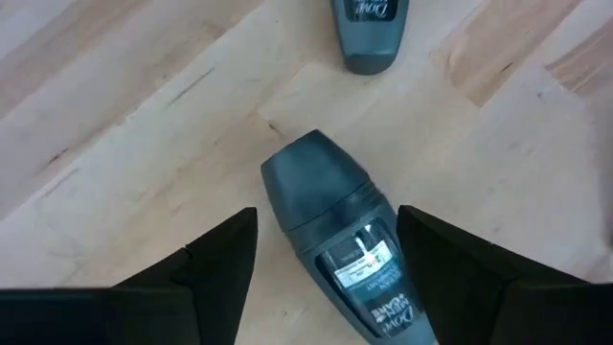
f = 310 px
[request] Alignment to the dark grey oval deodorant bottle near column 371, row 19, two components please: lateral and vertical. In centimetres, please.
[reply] 2.3 centimeters to the right, then 7.2 centimeters up
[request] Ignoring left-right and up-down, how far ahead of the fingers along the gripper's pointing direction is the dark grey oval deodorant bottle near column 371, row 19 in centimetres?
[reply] around 7.6 centimeters
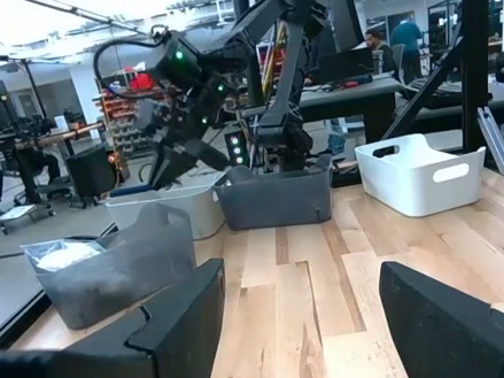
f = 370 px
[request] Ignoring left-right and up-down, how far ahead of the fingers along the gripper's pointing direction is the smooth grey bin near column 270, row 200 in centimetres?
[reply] around 39.1 centimeters
